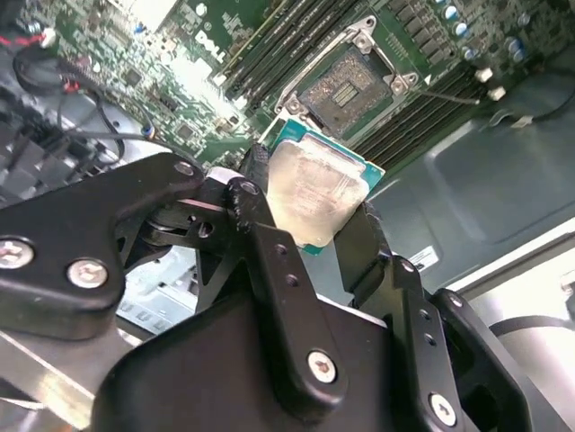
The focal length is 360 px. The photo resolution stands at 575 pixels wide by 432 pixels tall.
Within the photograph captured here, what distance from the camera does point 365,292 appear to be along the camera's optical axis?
0.12 m

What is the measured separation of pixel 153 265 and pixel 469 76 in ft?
0.97

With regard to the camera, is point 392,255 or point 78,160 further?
point 78,160

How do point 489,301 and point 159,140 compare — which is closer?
point 159,140

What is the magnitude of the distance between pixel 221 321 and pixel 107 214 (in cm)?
3.3

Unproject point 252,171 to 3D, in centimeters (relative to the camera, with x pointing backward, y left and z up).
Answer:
(-12.8, 1.2, 1.5)

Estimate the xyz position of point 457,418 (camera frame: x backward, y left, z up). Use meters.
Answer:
(-0.066, -0.032, -0.038)

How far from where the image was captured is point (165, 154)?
105 mm

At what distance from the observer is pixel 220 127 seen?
0.31 metres

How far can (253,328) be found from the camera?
0.07 m

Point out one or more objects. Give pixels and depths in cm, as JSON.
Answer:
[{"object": "thin locking lever", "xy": [440, 94], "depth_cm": 28.9}, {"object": "cpu", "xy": [314, 193], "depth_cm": 14.5}]

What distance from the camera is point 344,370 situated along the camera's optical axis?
0.07m

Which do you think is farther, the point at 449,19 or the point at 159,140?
the point at 159,140

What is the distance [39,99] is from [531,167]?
37.0 cm

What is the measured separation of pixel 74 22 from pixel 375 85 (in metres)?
0.23

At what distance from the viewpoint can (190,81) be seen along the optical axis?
0.29 meters

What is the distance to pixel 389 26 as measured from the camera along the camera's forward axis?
0.859 feet

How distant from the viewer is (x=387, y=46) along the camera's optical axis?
0.885ft
